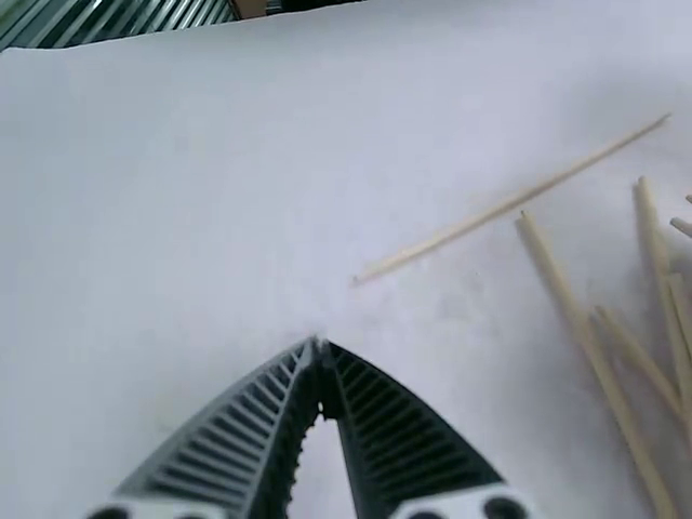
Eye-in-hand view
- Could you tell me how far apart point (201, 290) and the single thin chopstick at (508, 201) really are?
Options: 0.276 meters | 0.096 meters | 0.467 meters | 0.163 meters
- 0.163 meters
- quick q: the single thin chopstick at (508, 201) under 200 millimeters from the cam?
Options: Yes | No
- No
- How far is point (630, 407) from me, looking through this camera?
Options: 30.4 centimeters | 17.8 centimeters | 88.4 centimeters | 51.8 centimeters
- 17.8 centimeters
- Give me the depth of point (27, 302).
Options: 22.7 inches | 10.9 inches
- 10.9 inches
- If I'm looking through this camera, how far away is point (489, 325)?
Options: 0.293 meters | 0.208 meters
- 0.208 meters
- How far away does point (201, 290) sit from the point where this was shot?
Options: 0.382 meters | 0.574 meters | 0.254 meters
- 0.254 meters
